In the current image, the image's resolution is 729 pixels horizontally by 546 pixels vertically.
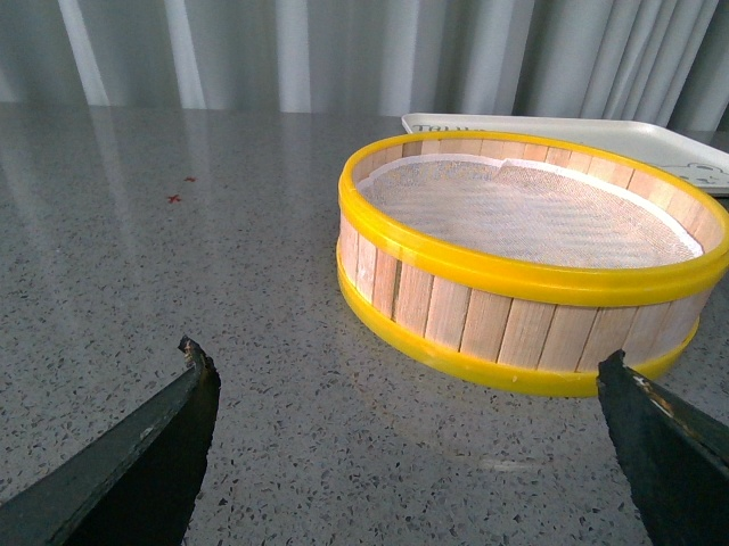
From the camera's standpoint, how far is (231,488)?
6.54 inches

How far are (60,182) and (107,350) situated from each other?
271 millimetres

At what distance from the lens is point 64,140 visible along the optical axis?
0.536m

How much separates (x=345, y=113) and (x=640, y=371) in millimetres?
610

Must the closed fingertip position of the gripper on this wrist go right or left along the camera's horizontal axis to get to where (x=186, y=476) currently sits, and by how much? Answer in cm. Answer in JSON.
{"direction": "left", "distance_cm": 4.2}

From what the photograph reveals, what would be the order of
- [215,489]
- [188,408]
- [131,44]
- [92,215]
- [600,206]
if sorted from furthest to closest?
1. [131,44]
2. [92,215]
3. [600,206]
4. [215,489]
5. [188,408]

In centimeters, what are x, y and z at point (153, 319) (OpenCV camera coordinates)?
(-11.5, 2.2, 24.8)

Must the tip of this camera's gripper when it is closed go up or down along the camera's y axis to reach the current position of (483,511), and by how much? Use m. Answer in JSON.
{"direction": "down", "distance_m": 0.062}

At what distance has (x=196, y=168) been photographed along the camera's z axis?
0.457m

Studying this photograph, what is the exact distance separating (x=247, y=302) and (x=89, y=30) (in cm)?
57.2

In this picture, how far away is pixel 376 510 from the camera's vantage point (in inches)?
6.36

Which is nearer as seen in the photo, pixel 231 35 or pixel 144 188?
pixel 144 188

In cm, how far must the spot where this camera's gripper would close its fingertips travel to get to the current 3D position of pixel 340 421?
10.3

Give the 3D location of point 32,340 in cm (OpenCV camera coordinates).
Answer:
(-16.9, 3.1, 23.0)

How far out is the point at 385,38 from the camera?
65.9 centimetres

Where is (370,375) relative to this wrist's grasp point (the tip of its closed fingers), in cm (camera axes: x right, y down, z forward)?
(-0.5, 2.5, 11.7)

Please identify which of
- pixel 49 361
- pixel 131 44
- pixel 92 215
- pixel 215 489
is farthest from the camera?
pixel 131 44

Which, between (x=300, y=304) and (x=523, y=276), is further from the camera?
(x=300, y=304)

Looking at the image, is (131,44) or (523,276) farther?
(131,44)

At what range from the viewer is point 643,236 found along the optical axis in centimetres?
29.7

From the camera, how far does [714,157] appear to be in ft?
1.894

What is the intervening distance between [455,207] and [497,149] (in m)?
0.077

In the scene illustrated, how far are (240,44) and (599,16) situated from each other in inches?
19.89

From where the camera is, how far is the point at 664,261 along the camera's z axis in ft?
0.885

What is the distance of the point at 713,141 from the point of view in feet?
2.252

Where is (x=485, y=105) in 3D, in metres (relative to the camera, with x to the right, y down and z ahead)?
(0.190, -0.271, 0.702)

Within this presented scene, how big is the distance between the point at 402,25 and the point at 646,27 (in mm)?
339
